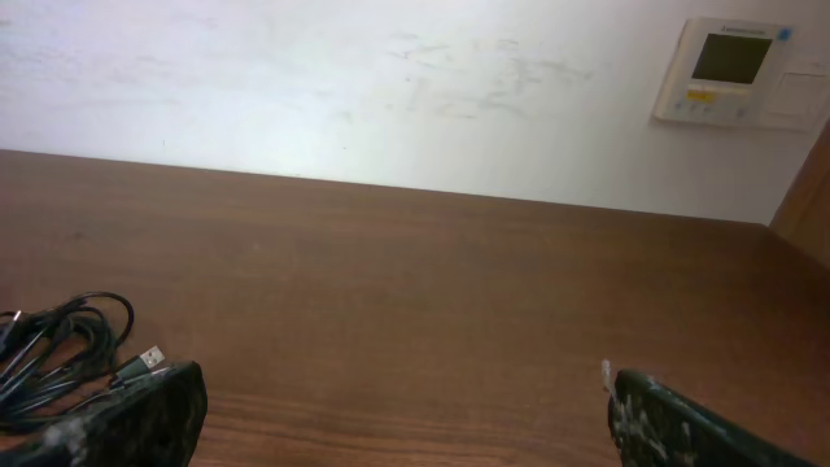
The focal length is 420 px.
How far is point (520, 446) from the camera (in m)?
0.274
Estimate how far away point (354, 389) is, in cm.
30.2
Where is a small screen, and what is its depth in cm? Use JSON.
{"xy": [726, 70], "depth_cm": 54.2}
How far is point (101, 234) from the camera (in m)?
0.447
